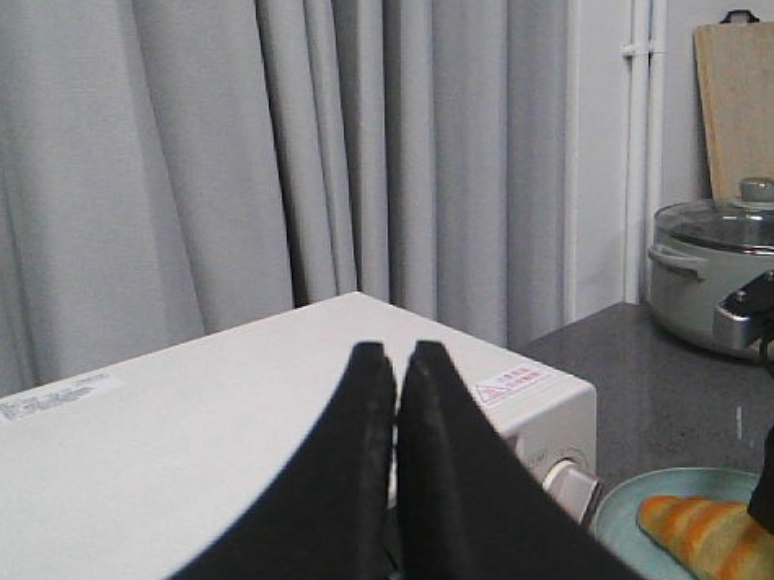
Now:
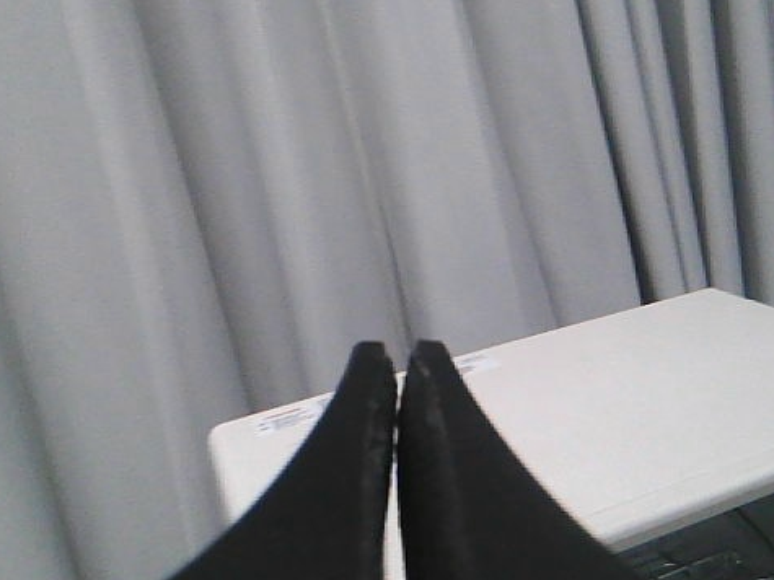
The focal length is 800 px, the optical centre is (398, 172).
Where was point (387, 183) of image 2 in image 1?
[14, 167]
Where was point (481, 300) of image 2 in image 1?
[121, 305]
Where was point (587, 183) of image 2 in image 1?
[249, 183]
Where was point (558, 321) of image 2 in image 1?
[207, 327]
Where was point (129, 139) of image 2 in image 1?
out of view
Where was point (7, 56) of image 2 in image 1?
out of view
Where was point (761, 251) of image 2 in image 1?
[408, 258]
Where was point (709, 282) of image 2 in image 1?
[360, 287]
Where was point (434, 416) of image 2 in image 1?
on the gripper
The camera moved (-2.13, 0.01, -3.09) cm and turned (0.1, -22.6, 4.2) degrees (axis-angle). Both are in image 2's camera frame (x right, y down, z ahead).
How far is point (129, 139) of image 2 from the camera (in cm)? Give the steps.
In image 1: out of view, so can't triangulate
Estimated depth ≈ 57.4 cm
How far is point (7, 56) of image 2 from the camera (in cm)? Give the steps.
In image 1: out of view, so can't triangulate
Estimated depth ≈ 58.8 cm
